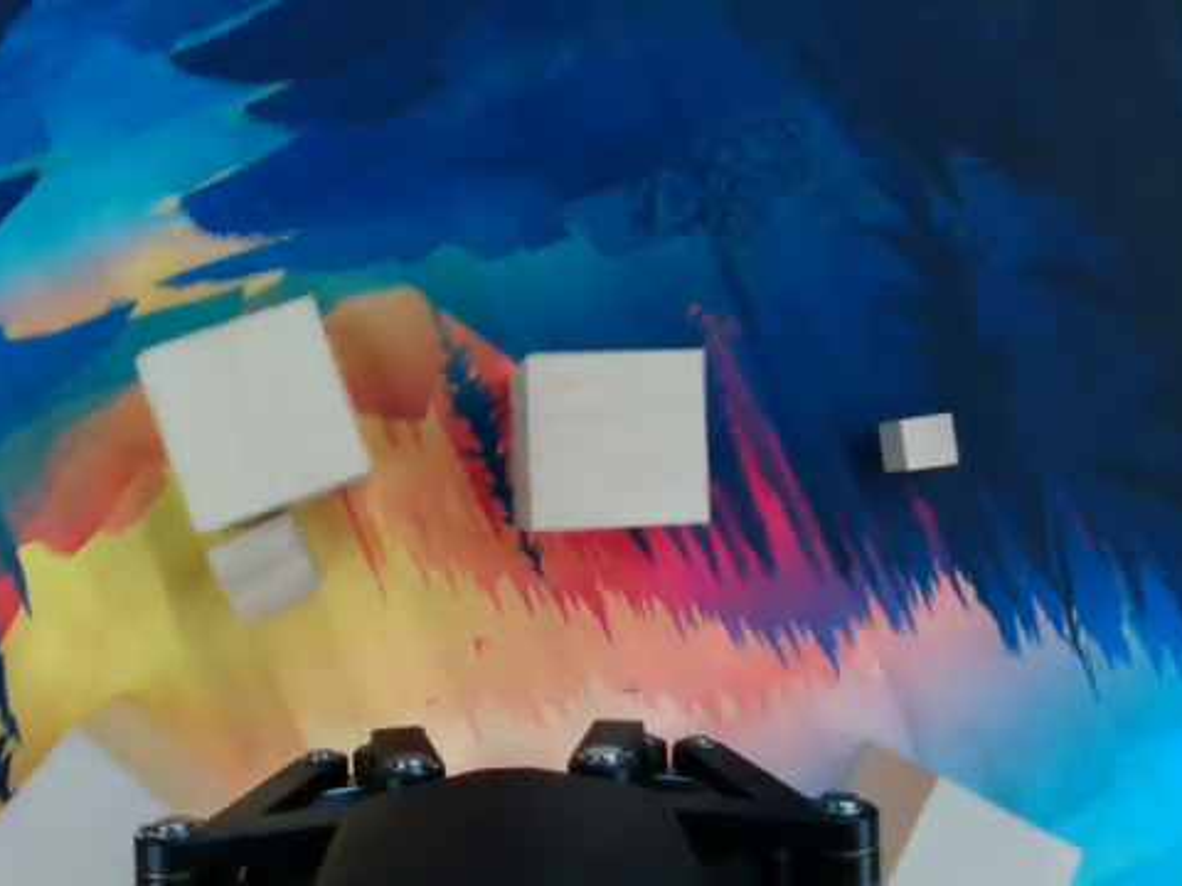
To fit around the block seen at (249, 404), the fingers should spread 5.9 centimetres.
Relative to the camera, the block seen at (249, 404) sits at a depth of 36.1 centimetres.
